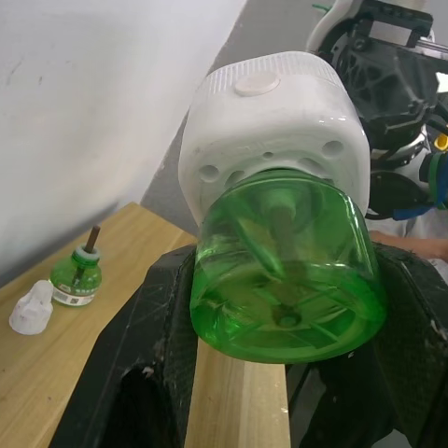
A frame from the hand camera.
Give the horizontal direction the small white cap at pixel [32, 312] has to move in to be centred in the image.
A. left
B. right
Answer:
B.
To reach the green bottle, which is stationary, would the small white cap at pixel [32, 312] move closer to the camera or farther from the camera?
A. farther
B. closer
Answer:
B.
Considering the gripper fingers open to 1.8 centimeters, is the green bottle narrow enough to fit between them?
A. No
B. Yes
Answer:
A.
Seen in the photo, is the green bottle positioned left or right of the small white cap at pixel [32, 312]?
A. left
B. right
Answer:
B.
